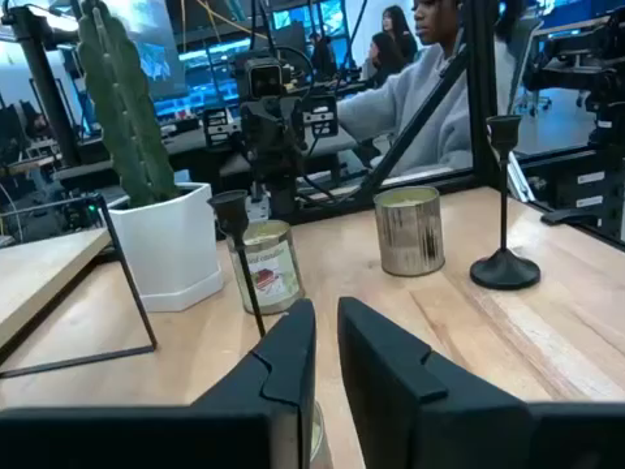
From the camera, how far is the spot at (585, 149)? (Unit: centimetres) Its depth is about 79 centimetres.
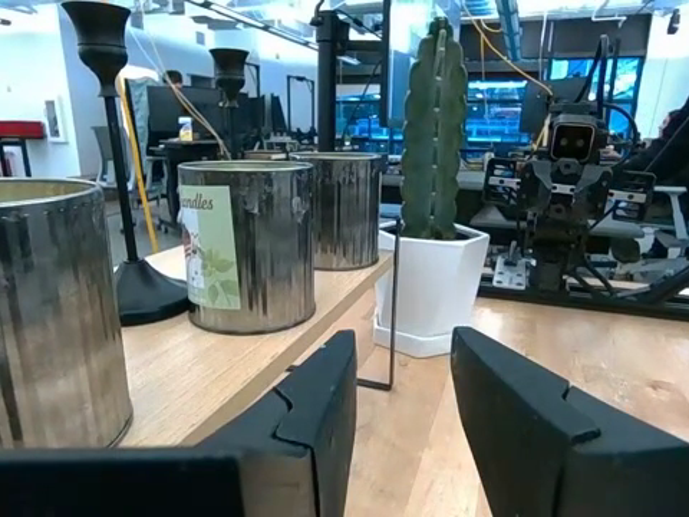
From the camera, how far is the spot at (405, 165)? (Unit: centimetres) Its depth is about 55 centimetres.
